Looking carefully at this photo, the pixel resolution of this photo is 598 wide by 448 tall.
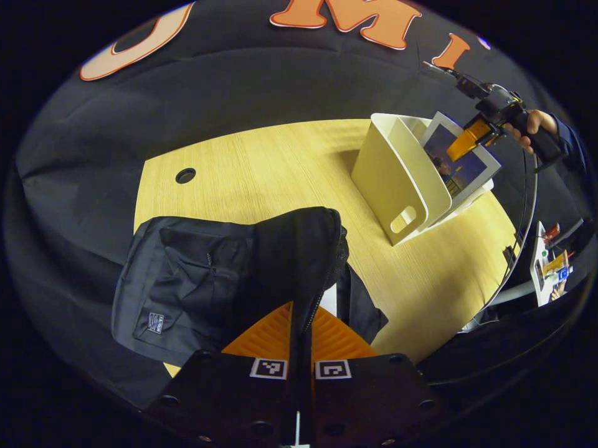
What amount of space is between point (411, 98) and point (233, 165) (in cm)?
69.1

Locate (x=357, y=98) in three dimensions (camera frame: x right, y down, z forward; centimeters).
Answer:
(19.5, -47.6, 51.9)

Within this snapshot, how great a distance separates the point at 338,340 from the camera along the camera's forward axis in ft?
0.287

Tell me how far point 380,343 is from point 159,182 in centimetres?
69.2

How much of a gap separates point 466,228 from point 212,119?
836 millimetres

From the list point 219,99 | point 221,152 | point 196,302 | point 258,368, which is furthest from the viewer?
point 221,152

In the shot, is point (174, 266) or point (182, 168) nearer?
point (174, 266)

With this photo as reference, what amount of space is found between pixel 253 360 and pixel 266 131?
64.2 cm

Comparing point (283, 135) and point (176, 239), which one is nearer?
point (176, 239)

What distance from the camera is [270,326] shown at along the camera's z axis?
0.331ft

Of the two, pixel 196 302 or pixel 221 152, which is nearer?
pixel 196 302

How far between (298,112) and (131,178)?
0.585m

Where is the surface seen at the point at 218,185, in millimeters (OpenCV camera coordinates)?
(-195, -106, 447)

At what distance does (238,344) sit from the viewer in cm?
8.0

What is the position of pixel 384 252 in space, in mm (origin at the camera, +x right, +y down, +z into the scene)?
(182, 68, 395)

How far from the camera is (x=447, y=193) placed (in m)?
0.299

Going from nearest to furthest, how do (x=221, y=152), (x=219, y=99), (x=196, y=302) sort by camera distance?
(x=196, y=302)
(x=219, y=99)
(x=221, y=152)

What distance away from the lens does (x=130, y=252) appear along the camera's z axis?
25.8 cm

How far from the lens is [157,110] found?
1.087 ft

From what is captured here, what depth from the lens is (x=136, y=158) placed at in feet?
1.431

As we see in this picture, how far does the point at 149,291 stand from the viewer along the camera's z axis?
0.807 feet

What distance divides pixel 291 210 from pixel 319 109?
41.4 centimetres

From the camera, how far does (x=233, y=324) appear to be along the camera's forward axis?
0.264m
